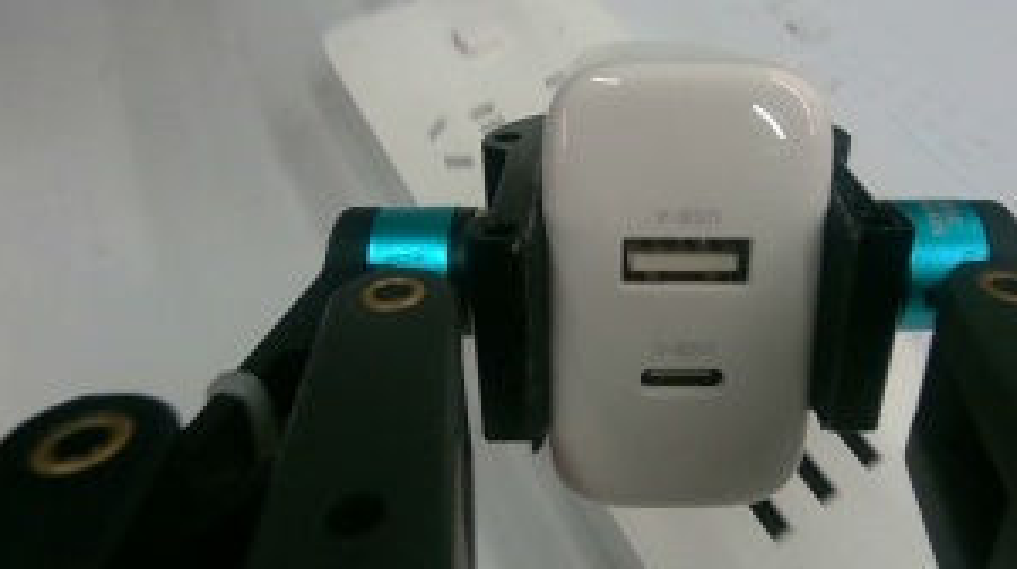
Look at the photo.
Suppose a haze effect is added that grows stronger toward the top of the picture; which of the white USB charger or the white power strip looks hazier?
the white power strip
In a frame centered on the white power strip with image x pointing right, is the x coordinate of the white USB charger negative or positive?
positive
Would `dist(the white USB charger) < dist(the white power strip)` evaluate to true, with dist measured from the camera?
yes
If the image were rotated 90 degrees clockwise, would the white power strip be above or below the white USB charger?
above
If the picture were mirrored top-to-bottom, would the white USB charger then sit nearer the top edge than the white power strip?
yes
